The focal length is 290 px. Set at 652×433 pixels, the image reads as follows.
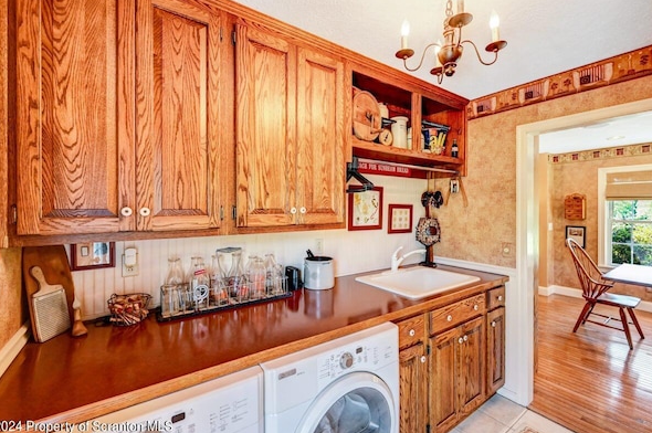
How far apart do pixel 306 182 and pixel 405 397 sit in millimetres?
1212

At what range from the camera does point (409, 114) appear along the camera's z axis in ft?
7.57

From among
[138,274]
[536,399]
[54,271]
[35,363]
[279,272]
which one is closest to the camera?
[35,363]

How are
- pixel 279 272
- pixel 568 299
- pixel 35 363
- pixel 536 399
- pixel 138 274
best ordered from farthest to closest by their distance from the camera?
1. pixel 568 299
2. pixel 536 399
3. pixel 279 272
4. pixel 138 274
5. pixel 35 363

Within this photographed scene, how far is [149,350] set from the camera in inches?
41.6

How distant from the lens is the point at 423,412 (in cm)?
158

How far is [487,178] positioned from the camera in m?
2.26

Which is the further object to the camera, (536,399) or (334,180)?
(536,399)

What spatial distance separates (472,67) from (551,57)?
17.1 inches

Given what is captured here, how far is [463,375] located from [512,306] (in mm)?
692

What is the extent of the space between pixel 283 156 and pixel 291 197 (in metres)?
0.21

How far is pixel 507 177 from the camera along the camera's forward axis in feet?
7.02

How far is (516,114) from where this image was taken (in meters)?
2.10

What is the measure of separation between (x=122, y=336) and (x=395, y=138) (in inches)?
72.3

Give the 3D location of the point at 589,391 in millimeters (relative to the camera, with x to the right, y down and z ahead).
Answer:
(2052, 1359, 2207)

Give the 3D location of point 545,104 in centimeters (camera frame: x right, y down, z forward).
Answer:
(154, -79, 196)

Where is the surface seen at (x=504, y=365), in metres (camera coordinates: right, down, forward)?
(1.35, 1.12, 2.17)

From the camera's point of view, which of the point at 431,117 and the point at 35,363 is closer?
the point at 35,363

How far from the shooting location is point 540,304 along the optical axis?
4.20 meters

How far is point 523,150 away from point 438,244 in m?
1.01

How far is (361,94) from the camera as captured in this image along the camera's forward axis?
1805 millimetres

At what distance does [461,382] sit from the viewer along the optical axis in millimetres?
1803

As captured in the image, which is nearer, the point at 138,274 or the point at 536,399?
the point at 138,274
